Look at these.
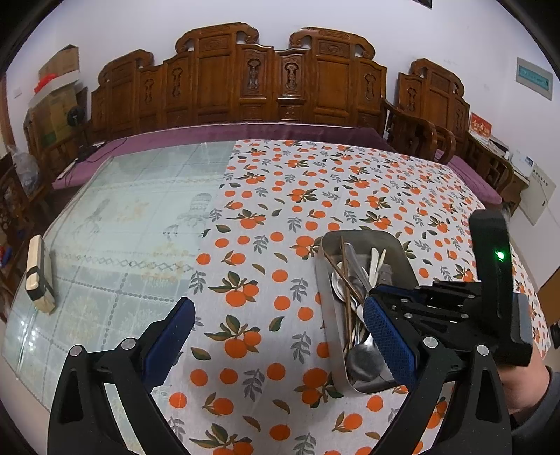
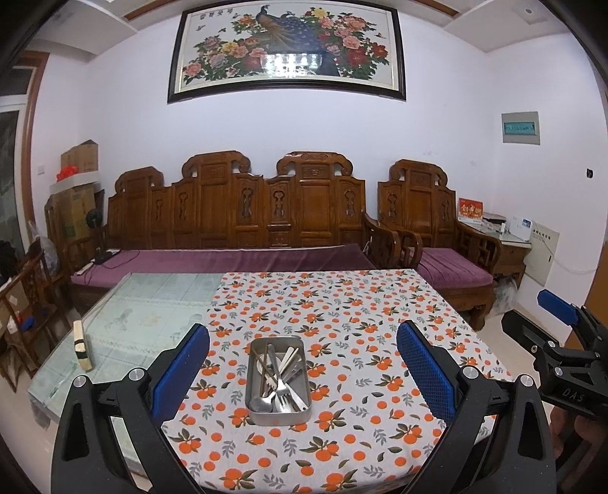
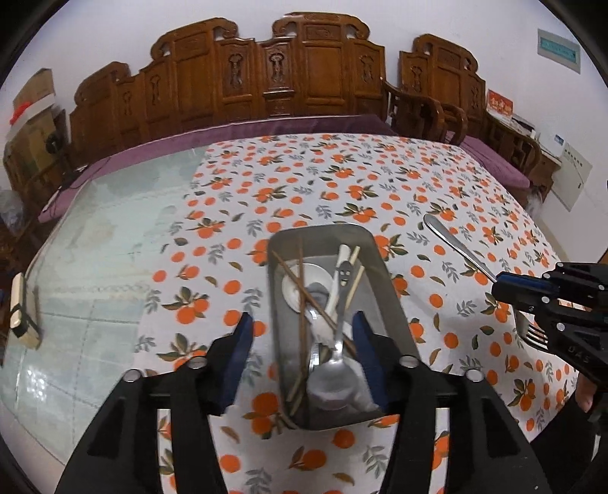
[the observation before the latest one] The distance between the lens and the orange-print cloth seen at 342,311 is 71.8 cm.
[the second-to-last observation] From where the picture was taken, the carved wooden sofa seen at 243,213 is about 155.1 cm away.
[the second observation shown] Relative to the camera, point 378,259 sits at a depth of 129.4 cm.
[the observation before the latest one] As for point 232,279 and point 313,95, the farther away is point 313,95.
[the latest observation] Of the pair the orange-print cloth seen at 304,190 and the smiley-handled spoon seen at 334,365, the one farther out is the orange-print cloth.
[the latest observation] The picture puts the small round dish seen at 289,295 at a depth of 24.7 cm.
